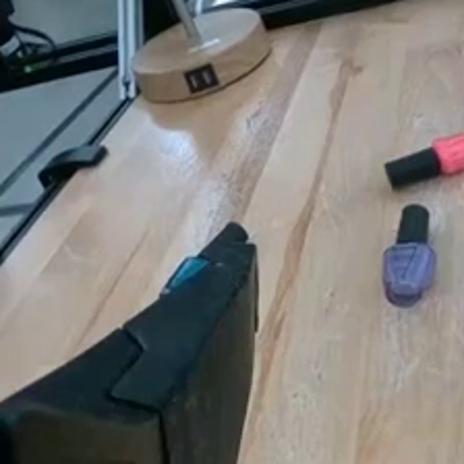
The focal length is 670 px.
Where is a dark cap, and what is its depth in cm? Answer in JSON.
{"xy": [409, 170], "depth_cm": 40.0}
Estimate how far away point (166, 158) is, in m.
0.539
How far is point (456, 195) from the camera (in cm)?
38.4
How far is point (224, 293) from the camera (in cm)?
8.5
